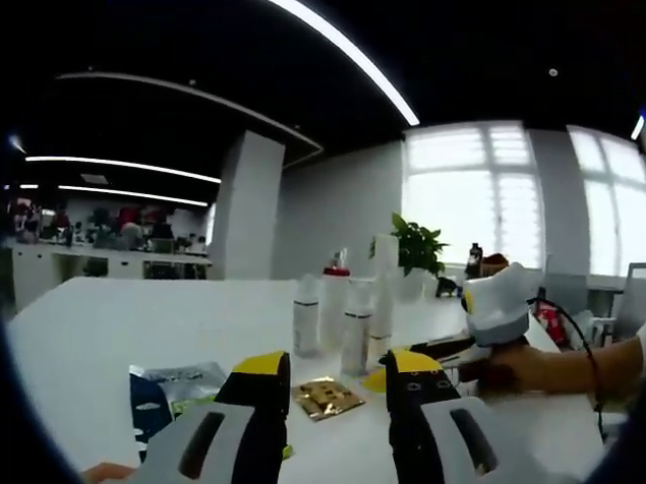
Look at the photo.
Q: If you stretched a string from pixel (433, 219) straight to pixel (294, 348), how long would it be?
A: 242.5 centimeters.
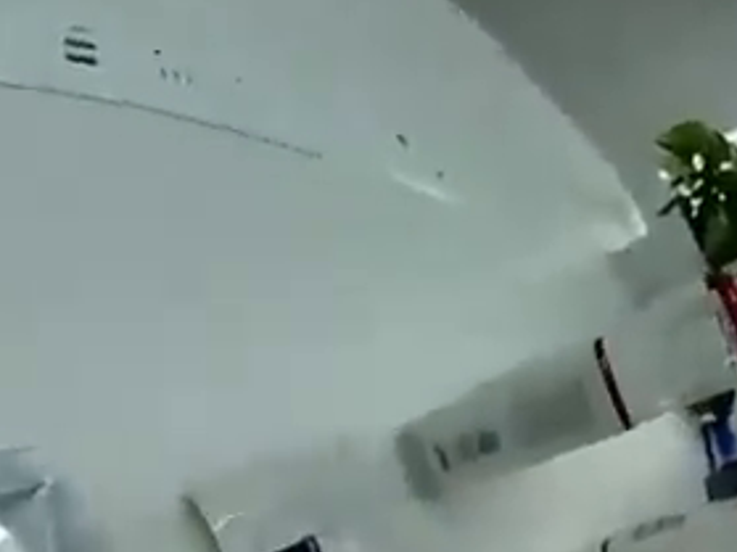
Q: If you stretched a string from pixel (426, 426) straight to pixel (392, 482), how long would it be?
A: 2.8 centimeters.
